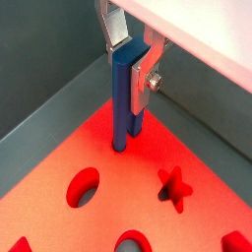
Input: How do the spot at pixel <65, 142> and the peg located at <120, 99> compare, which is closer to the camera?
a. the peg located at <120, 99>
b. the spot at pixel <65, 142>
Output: a. the peg located at <120, 99>
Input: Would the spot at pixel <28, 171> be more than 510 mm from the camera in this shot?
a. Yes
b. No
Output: b. No
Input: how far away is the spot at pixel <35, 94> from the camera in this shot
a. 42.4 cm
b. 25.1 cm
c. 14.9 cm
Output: b. 25.1 cm
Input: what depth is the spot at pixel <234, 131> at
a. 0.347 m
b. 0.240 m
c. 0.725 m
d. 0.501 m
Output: b. 0.240 m
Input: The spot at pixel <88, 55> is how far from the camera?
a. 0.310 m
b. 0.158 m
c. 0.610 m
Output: a. 0.310 m
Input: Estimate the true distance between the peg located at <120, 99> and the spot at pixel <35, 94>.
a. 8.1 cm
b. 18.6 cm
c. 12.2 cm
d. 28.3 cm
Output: b. 18.6 cm
